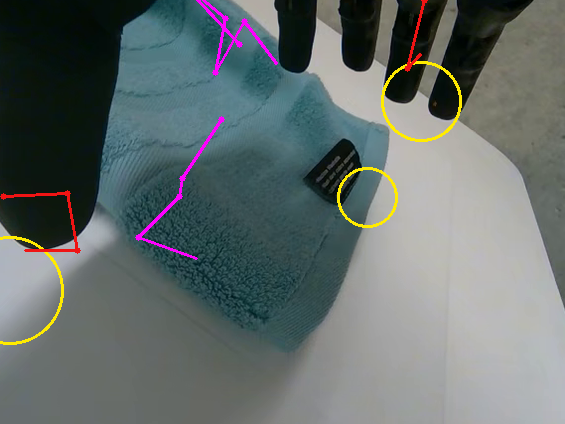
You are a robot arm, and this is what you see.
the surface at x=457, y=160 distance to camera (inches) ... 17.6
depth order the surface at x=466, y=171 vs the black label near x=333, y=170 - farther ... surface at x=466, y=171
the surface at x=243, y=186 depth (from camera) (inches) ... 7.8
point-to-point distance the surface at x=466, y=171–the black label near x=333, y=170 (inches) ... 10.6
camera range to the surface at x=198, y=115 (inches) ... 8.9
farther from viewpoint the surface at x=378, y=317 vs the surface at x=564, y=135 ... surface at x=564, y=135
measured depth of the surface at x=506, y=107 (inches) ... 22.3
